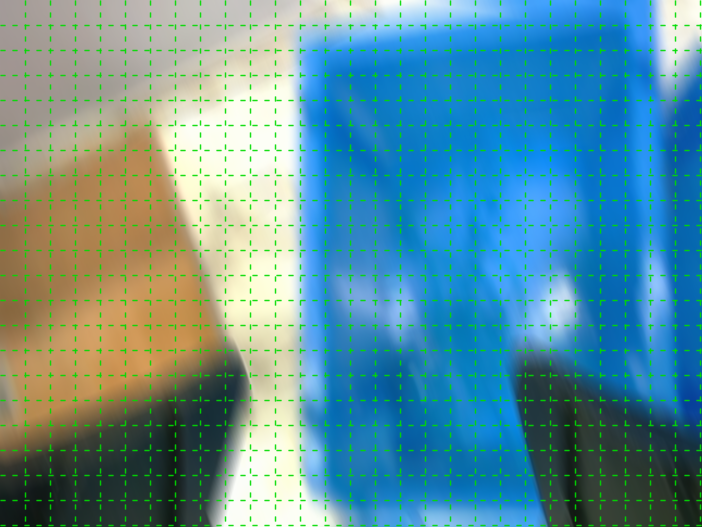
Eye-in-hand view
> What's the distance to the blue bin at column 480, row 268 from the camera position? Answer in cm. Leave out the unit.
31.3
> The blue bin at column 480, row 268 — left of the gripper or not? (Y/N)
N
